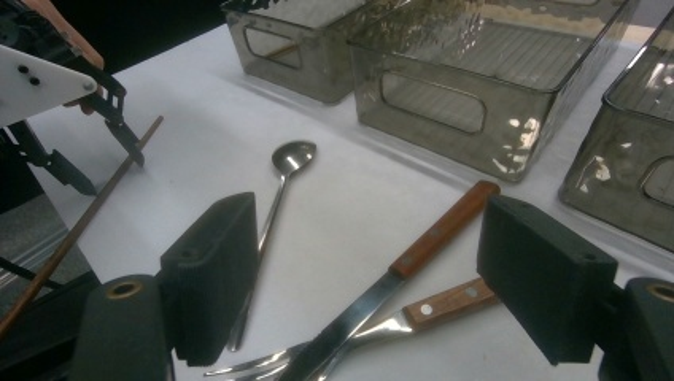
**Question:** Let me know whether the wooden-handled knife near x=434, y=238 is farther from the camera than 39 centimeters. True or false?
**Answer:** False

**Question:** What's the depth of the spot at pixel x=598, y=319 in this frame?
**Answer:** 6.7 centimeters

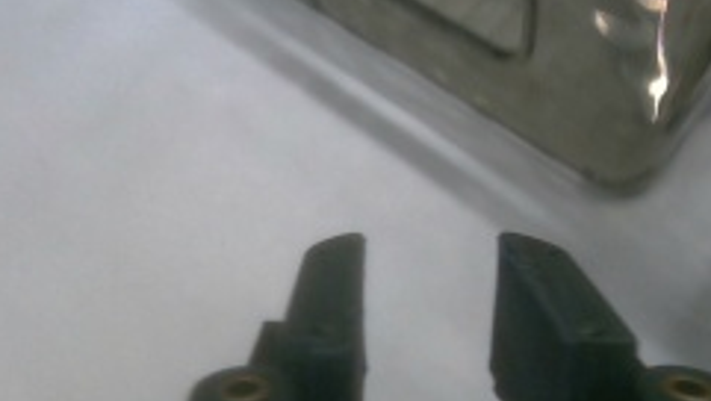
**Question:** Let me know whether the spot at pixel x=609, y=311 is farther from the camera than 13 centimeters. True or false?
**Answer:** False

**Question:** What's the depth of the spot at pixel x=662, y=36 in this frame?
**Answer:** 11.0 centimeters

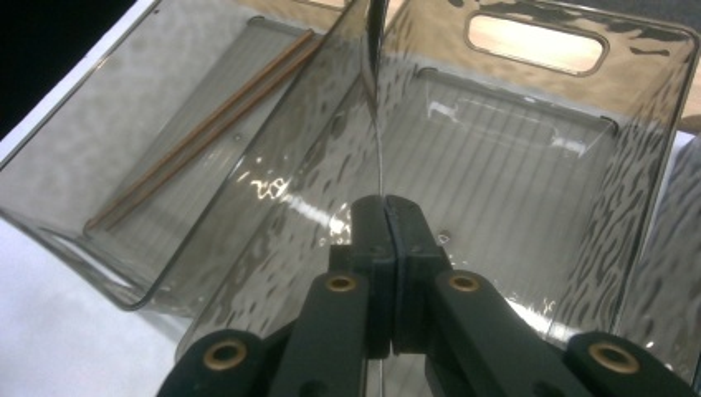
**Question:** Let me know whether the spot at pixel x=548, y=305 is farther from the camera than 12 centimeters. True or false?
**Answer:** True

**Question:** What's the depth of the spot at pixel x=124, y=196 in this frame?
**Answer:** 29.0 centimeters

